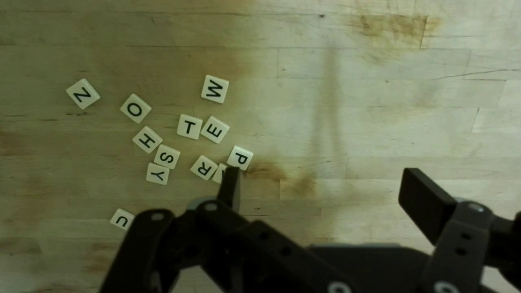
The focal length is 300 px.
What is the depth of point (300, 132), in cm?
25.8
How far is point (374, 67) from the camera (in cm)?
23.5
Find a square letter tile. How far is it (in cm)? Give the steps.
Position in the image: (84, 95)
Edges: (74, 101), (92, 86)
Apparent span = sqrt((92 - 74)**2 + (101 - 86)**2) = 23 px
Physical span ~ 2.0 cm
Depth = focal length * physical span / apparent span = 300 * 2.0 / 23 = 26.1 cm
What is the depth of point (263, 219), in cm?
29.7
